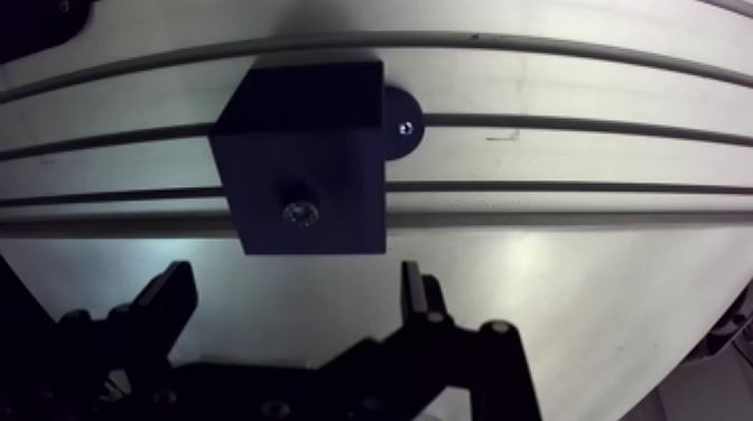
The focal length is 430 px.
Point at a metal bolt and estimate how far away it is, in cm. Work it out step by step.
Location: (299, 212)
Edges: (282, 214), (318, 214)
Span in the image = 318 - 282 = 36 px
Actual span ~ 1.6 cm
Distance from the camera = focal length * actual span / span in the image = 430 * 1.6 / 36 = 19.1 cm
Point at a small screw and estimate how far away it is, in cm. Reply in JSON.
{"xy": [406, 125], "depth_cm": 23.3}
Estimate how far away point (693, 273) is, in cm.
32.5
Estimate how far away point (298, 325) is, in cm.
37.3
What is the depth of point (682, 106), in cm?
22.4
